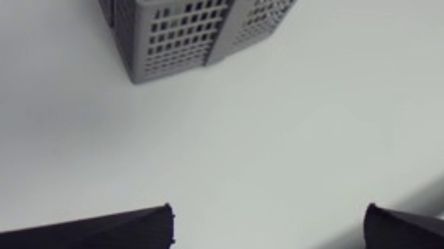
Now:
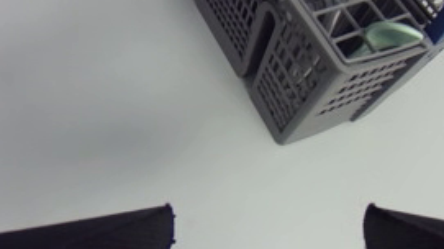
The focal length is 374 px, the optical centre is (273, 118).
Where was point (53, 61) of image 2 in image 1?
out of view
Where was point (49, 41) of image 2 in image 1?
out of view
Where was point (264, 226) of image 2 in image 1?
[115, 157]
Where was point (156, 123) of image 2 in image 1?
[37, 67]
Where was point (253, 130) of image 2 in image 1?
[115, 73]
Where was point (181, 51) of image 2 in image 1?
[66, 7]
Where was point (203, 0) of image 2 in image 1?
out of view
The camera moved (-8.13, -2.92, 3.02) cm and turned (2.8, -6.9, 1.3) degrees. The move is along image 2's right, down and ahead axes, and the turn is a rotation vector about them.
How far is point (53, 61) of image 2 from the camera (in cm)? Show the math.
Same point in image 1: out of view, so can't triangulate
Estimated depth ≈ 25.9 cm
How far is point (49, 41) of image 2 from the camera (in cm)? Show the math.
Same point in image 1: out of view, so can't triangulate
Estimated depth ≈ 26.4 cm
